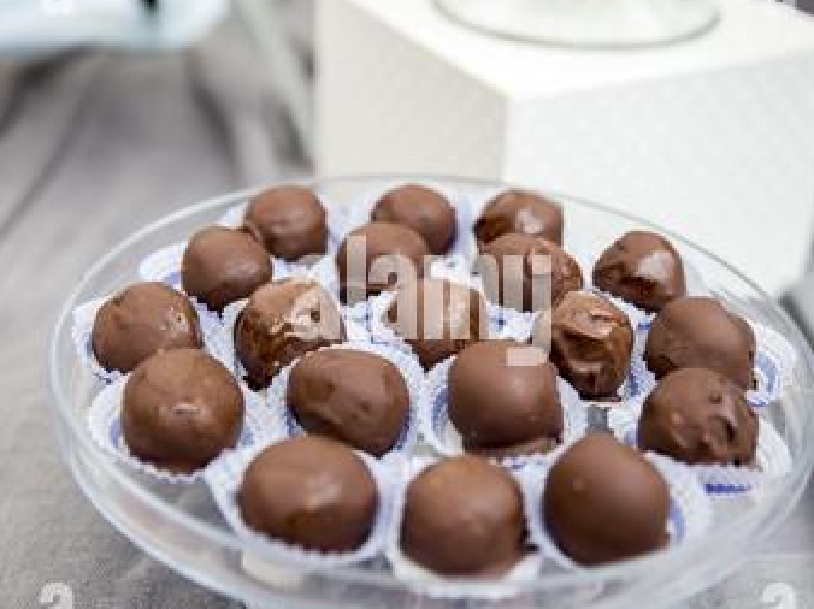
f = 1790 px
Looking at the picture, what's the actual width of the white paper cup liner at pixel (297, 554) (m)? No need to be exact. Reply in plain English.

Measured across, the white paper cup liner at pixel (297, 554) comes to 0.05 metres.

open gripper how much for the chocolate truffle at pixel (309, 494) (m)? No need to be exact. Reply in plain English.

To grasp the chocolate truffle at pixel (309, 494), the gripper must open about 0.04 metres.

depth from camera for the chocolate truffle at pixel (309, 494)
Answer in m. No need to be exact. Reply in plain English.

The estimated depth of the chocolate truffle at pixel (309, 494) from the camera is 0.51 metres.

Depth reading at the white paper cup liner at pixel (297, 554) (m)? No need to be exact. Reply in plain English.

Measured from the camera, the white paper cup liner at pixel (297, 554) is 0.51 metres away.

